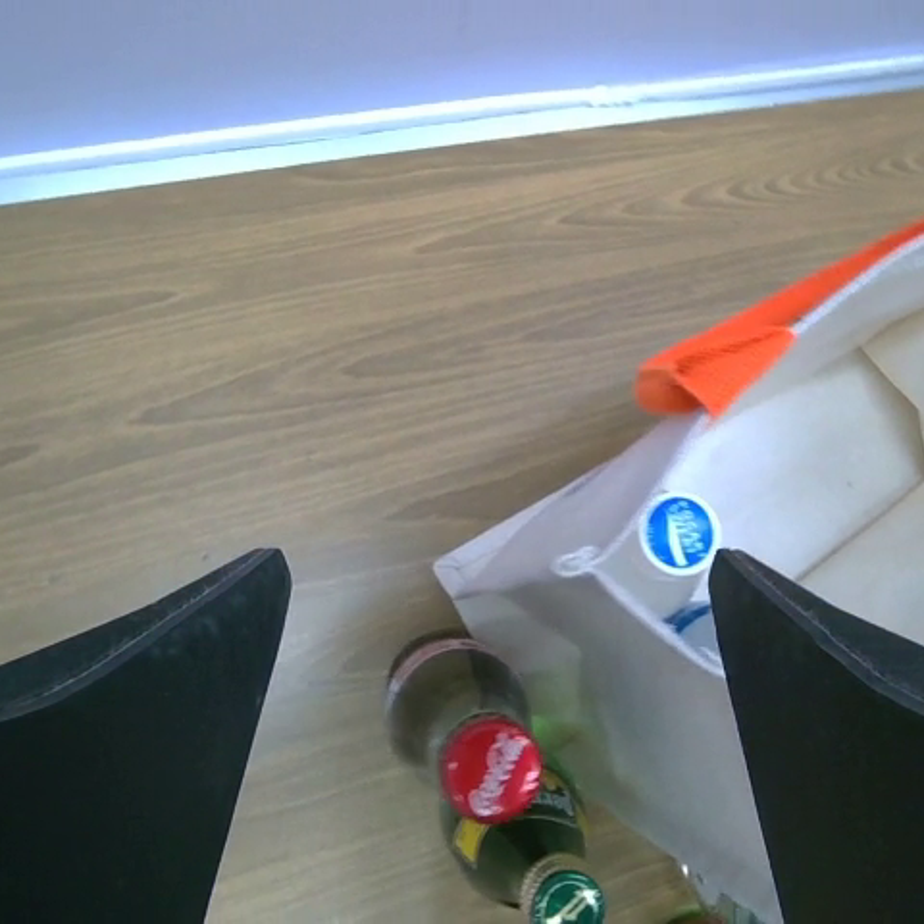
1. Let me know the depth of the cola bottle at (x=449, y=697). Use a full sentence.
Relative to the camera, the cola bottle at (x=449, y=697) sits at a depth of 25.6 cm.
2. Which way, and how far, should the hand shift sideways to be centered on the canvas bag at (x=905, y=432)? Use a full sentence.
Taken left-right from the claw, the canvas bag is located 26.2 cm right.
3. how much left or right till im lined up with the green bottle at (x=520, y=861)
Use a full sentence.
The side offset from the fingertips to the green bottle at (x=520, y=861) works out to 0.3 cm right.
4. hmm, the cola bottle at (x=449, y=697)... left of my hand or right? Use a full sentence.
With the gripper as reference, the cola bottle at (x=449, y=697) sits to the left.
5. how much further does the gripper need to advance to be level with the canvas bag
Use a full sentence.
The along-axis distance from the fingertips to the canvas bag works out to 26.5 cm.
